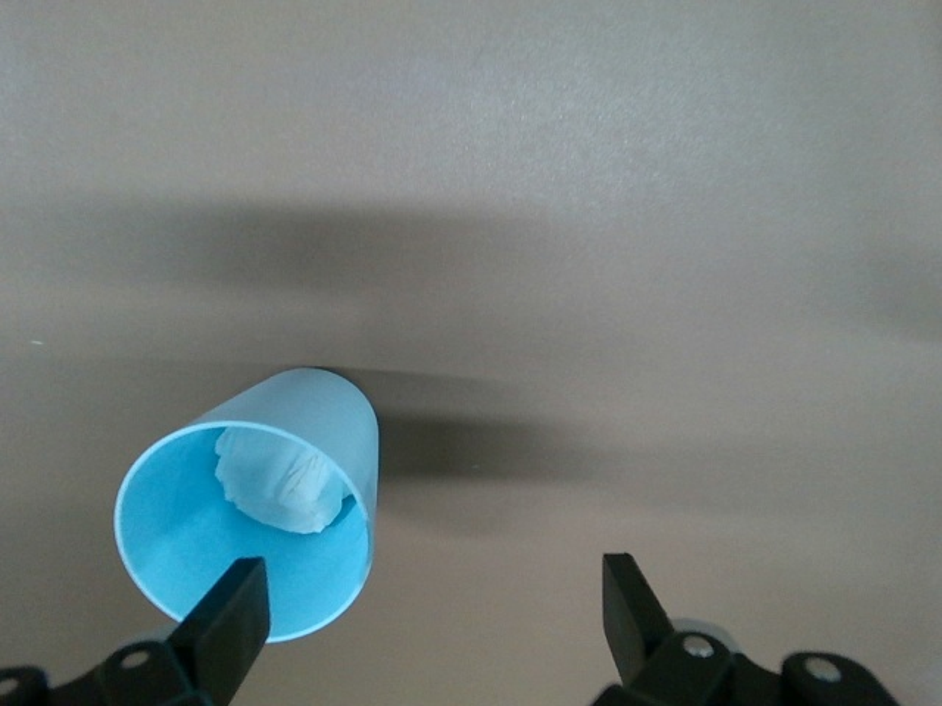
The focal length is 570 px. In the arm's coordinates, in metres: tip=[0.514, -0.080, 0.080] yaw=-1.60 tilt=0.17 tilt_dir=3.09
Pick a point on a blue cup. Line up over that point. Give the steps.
Blue cup: at (181, 533)
Spot straight below the gripper: (448, 435)
Gap right in the image: about -0.094 m
Gap up in the image: about -0.014 m
Image right, in the arm's axes = (cos(yaw), sin(yaw)) = (cos(-1.60), sin(-1.60)) = (-0.029, -1.000)
Image up, in the arm's axes = (-sin(yaw), cos(yaw)) = (1.000, -0.029)
Move = gap right * image right + gap up * image up = -0.094 * (-0.029, -1.000) + (-0.014) * (1.000, -0.029) = (-0.011, 0.094) m
New position = tip + move = (0.514, -0.080) + (-0.011, 0.094) = (0.503, 0.014) m
Distance to move = sqrt((-0.011)^2 + 0.094^2) = 0.095 m
Already lined up (within 0.02 m)? 0.095 >= 0.02, so no
